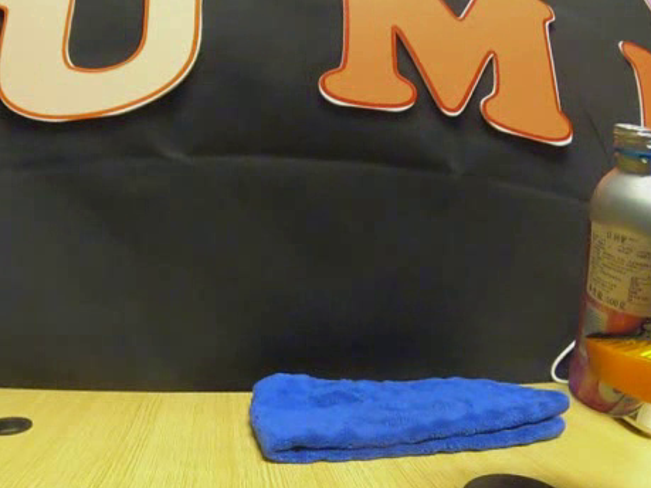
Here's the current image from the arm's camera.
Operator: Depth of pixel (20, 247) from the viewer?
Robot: Roughly 0.468 m.
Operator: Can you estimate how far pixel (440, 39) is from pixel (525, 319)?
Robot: Roughly 0.454 m.
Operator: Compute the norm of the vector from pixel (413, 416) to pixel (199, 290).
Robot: Roughly 0.303 m.
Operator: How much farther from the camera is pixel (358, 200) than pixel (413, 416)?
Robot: Roughly 0.165 m.
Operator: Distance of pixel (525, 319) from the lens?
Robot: Roughly 0.616 m.
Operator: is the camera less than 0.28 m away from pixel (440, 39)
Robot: No.
